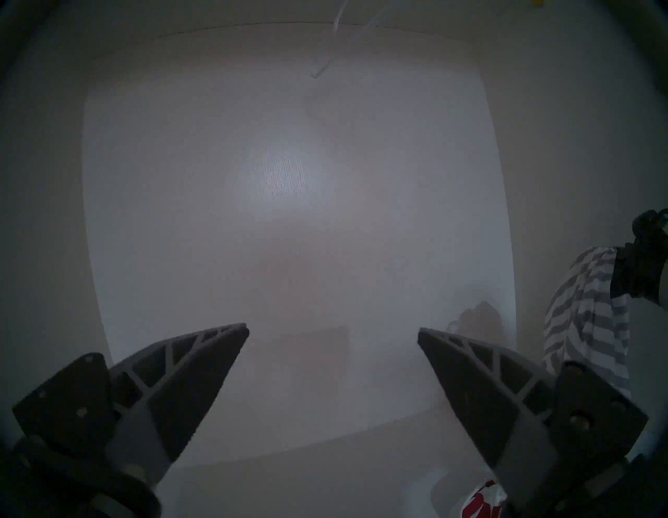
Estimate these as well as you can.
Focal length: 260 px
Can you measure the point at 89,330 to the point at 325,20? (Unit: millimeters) Approximately 809 mm.
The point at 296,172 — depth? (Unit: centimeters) Approximately 50.6 cm.
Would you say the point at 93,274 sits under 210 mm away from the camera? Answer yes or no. No
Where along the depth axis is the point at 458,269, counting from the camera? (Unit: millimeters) The depth is 596 mm.
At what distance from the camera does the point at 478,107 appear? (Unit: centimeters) Roughly 60.1 cm.
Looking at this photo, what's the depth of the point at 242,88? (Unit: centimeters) It's 47.6 cm away.
